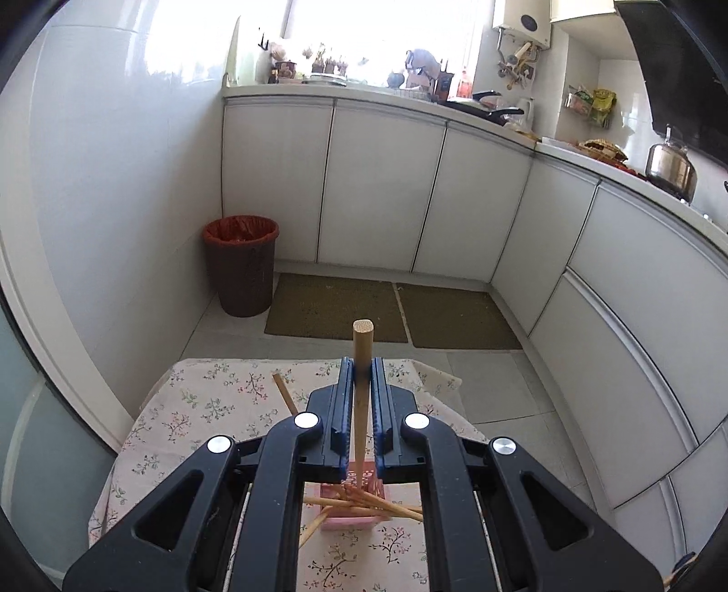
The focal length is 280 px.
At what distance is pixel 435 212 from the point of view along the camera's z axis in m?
1.039

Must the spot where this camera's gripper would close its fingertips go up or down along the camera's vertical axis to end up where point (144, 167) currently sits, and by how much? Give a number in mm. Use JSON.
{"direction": "up", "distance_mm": 328}

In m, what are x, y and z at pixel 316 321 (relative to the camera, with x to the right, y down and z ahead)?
(-0.167, 0.084, 0.980)

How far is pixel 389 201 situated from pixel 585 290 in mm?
759

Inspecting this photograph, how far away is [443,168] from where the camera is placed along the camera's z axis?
93.3cm

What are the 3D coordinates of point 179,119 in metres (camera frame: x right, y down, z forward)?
(-0.491, -0.474, 0.513)

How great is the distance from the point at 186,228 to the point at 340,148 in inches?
22.65

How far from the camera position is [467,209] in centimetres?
103.3

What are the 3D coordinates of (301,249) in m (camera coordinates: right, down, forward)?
(-0.252, -0.195, 1.107)

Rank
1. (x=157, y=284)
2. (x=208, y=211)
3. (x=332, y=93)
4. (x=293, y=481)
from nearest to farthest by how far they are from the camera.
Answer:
(x=293, y=481) < (x=157, y=284) < (x=332, y=93) < (x=208, y=211)

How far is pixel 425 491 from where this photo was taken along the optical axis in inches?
2.50

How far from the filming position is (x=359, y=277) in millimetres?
1221

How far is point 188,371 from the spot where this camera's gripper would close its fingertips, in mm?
433

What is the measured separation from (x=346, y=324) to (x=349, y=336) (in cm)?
5.9

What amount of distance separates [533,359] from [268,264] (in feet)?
3.415

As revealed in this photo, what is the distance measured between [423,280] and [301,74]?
4.081 ft

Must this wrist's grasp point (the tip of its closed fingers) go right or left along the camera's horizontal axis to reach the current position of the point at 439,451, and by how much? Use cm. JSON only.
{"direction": "right", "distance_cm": 2.1}

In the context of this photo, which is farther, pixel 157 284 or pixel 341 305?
pixel 341 305

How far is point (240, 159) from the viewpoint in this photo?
86.3 cm

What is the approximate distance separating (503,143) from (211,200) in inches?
43.69

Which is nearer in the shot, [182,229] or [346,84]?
[182,229]

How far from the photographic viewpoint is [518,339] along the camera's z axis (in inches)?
41.56

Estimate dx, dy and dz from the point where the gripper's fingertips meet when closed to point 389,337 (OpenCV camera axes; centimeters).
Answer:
(8.9, 10.4, 84.3)

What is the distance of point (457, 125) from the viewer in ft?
2.734

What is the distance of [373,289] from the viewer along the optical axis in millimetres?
1191

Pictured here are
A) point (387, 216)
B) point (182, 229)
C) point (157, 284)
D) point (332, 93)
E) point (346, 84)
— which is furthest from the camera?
point (346, 84)

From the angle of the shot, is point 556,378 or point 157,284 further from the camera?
point 556,378
